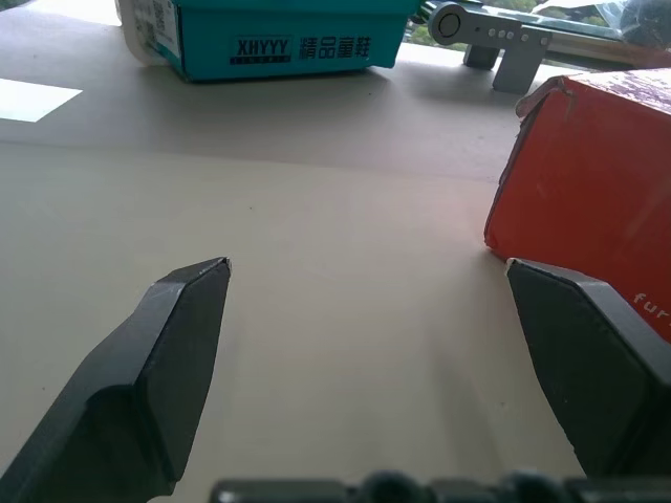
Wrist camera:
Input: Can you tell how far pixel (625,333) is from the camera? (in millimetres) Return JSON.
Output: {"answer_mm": 66}
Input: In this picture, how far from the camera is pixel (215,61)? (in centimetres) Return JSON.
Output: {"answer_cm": 33.4}
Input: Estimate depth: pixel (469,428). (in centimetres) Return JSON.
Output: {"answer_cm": 13.8}
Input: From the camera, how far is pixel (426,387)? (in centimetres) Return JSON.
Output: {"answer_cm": 14.9}
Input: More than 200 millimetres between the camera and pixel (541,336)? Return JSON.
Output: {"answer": false}
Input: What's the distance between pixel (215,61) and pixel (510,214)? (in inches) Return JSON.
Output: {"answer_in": 10.3}
